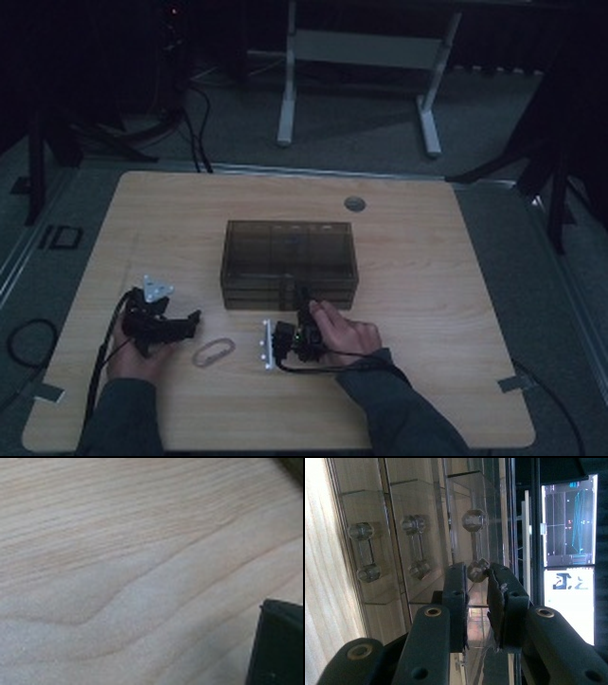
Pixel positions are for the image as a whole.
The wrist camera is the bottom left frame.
Of the pair the point at <82, 610> and the point at <184, 519>, the one farther out is the point at <184, 519>.
The distance from the point at <182, 614> to the point at <59, 548> is 39mm.
From the camera's viewpoint, the closer of the point at <33, 627> and the point at <230, 566> is the point at <33, 627>.
Between the point at <186, 655> and the point at <82, 610>, the distance is 29mm.
From the look of it, the point at <59, 548> is 117mm from the camera.
From the lens, the point at <182, 614> is about 114mm away.
The distance from the camera to the point at <186, 655> is 107mm.
